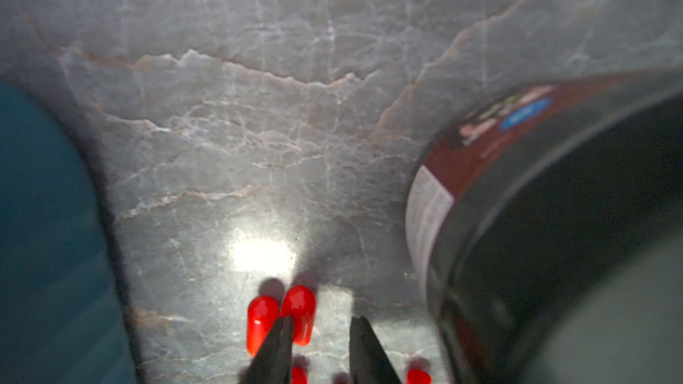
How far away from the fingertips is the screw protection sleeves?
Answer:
0.4 in
